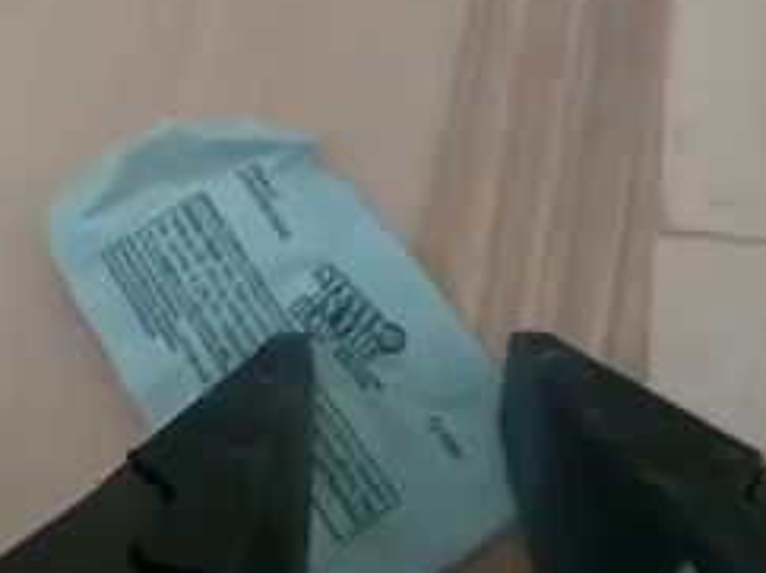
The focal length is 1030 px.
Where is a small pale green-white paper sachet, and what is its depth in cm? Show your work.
Location: (223, 251)
Endpoints: (122, 150), (460, 556)
Span in pixels = sqrt((460 - 122)^2 + (556 - 150)^2) = 528 px
Real span ≈ 5.5 cm
Depth = focal length * real span / span in pixels = 1030 * 5.5 / 528 = 10.7 cm
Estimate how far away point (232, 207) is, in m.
0.110
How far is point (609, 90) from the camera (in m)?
0.107
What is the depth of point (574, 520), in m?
0.085
